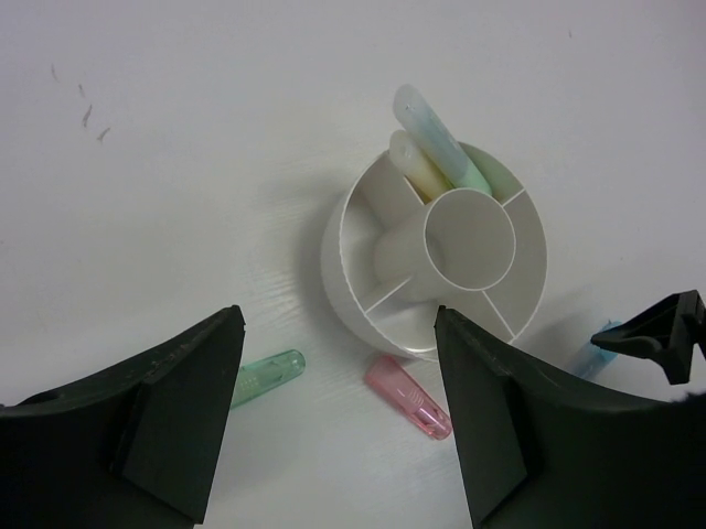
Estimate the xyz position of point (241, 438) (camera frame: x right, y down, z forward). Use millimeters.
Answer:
(-85, 126, 313)

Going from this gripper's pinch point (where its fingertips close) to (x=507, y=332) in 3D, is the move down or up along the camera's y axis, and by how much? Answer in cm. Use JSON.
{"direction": "down", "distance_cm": 2.5}

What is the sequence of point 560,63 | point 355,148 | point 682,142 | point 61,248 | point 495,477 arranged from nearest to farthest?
point 495,477
point 61,248
point 355,148
point 560,63
point 682,142

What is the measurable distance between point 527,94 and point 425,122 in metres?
0.235

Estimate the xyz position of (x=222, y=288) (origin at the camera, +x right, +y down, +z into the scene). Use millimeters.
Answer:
(-102, 17, 325)

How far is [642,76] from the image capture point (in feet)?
1.571

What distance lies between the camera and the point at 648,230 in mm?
447

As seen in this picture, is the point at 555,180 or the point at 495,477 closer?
the point at 495,477

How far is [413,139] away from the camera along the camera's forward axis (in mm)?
269

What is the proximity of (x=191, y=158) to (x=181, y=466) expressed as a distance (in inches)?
11.06

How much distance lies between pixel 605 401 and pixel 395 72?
1.249 feet

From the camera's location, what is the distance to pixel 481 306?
0.932 ft

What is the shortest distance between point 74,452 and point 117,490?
0.63 inches

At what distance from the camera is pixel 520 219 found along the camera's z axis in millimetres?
306

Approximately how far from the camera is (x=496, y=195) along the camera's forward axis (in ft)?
1.029

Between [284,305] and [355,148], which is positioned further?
[355,148]

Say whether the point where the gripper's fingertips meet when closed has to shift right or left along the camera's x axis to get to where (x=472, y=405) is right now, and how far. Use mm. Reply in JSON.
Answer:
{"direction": "right", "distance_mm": 35}

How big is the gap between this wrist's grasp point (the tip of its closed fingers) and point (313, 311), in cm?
19.5

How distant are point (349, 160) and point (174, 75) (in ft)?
0.502

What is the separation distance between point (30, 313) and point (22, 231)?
5.7cm

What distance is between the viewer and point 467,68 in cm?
41.5

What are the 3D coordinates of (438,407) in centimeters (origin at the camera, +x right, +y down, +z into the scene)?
(6.7, 11.7, 35.4)

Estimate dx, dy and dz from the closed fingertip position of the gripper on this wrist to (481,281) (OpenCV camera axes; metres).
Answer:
(0.085, -0.008, 0.122)

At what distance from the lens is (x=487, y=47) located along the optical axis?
1.396ft

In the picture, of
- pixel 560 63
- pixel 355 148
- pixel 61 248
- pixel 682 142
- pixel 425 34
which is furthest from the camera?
pixel 682 142

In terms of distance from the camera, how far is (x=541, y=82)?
438mm

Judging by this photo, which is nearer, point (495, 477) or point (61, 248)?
point (495, 477)
